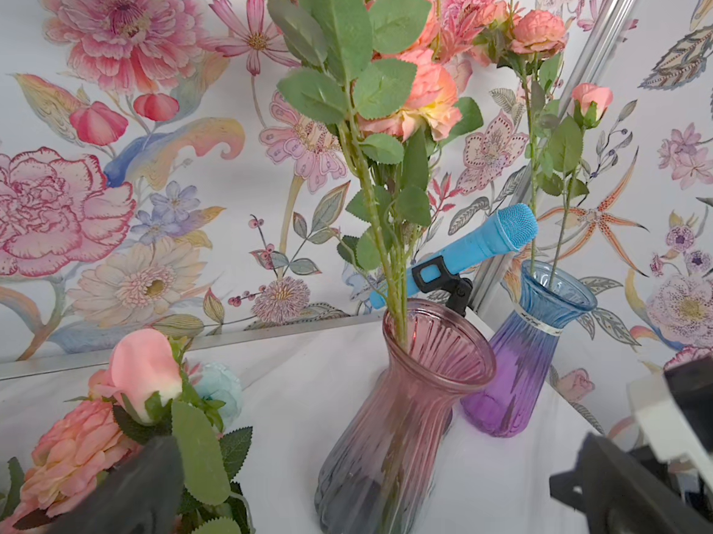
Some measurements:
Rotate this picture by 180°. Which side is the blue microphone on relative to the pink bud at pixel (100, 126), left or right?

left

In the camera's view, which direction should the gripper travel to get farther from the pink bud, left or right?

right

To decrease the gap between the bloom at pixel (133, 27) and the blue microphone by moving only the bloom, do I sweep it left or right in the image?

right

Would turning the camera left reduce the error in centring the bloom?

yes

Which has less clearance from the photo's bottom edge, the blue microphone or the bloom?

the blue microphone

